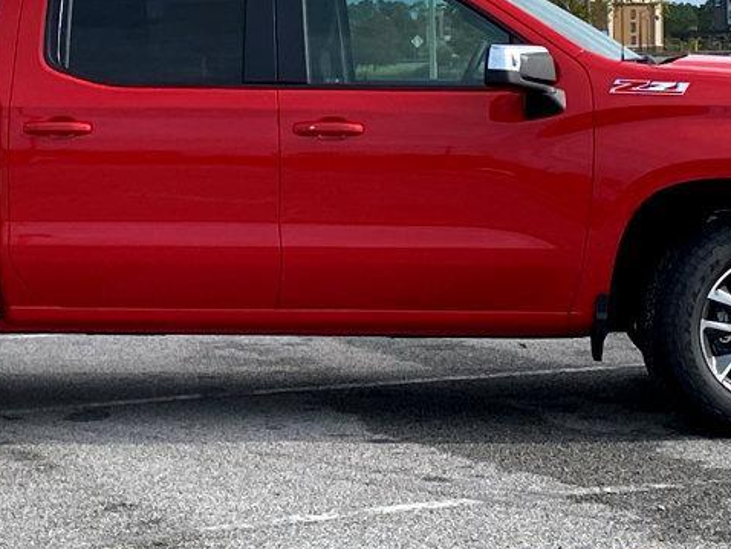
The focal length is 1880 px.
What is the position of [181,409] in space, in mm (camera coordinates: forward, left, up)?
(8233, 806, -589)

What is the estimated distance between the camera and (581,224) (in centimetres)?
728

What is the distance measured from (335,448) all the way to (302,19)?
1699 millimetres

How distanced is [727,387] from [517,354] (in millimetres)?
2478

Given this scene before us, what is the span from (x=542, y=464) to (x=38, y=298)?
81.8 inches

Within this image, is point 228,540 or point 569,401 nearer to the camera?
point 228,540

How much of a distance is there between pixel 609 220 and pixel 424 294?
0.76 metres

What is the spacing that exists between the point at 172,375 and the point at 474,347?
5.68ft

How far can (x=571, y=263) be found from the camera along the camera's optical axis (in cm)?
731

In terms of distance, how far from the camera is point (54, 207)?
732 centimetres

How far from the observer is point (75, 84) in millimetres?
7364

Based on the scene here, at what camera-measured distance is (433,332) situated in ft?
24.3

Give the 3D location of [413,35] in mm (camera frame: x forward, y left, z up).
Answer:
(7407, -190, 939)

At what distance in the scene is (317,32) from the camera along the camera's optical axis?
744 cm

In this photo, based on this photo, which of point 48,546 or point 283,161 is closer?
point 48,546

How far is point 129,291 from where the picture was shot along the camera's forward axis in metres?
7.38

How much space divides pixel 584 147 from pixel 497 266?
0.56 metres

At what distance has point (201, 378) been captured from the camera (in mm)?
9115

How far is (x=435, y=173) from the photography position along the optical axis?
7243mm

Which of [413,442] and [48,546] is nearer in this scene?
[48,546]

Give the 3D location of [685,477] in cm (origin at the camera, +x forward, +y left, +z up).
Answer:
(676, -113, -71)
